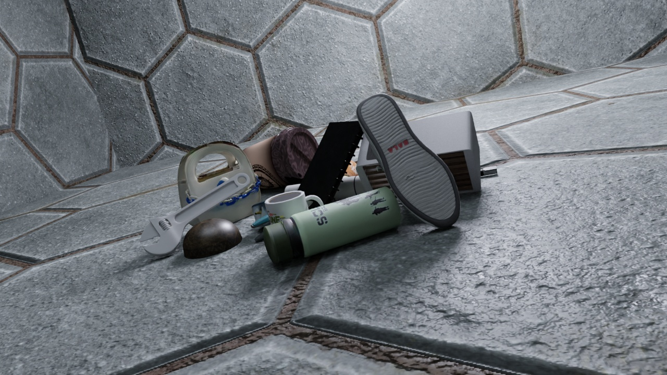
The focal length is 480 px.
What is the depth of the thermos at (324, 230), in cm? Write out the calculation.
Edges: (265, 247), (398, 203)
Physical span parallel to the image plane ≈ 23.9 cm
Apparent span = √((398 − 265)² + (247 − 203)²) = 140 px
Depth = focal length × physical span ÷ apparent span = 480 × 23.9 ÷ 140 = 81.9 cm
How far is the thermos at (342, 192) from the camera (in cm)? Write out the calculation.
Edges: (284, 191), (360, 179)
Physical span parallel to the image plane ≈ 18.1 cm
Apparent span = √((360 − 284)² + (191 − 179)²) = 77 px
Depth = focal length × physical span ÷ apparent span = 480 × 18.1 ÷ 77 = 112.8 cm
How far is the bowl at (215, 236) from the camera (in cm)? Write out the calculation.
Edges: (182, 246), (239, 230)
Physical span parallel to the image plane ≈ 12.1 cm
Apparent span = √((239 − 182)² + (246 − 230)²) = 59 px
Depth = focal length × physical span ÷ apparent span = 480 × 12.1 ÷ 59 = 98.4 cm
